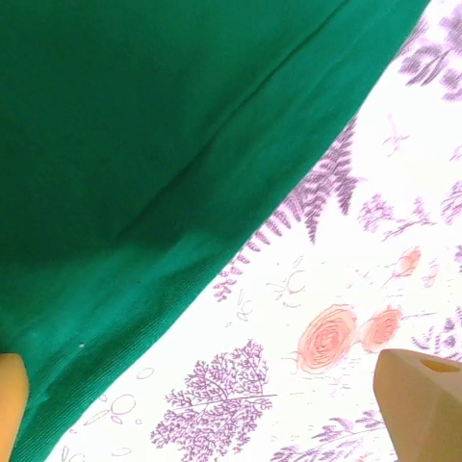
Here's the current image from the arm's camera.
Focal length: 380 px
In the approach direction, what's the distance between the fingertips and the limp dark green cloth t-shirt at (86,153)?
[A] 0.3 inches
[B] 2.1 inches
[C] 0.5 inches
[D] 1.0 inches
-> D
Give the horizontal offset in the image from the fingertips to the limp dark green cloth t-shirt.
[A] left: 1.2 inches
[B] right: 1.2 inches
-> A
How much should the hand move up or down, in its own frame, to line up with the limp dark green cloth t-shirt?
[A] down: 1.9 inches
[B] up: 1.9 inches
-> B
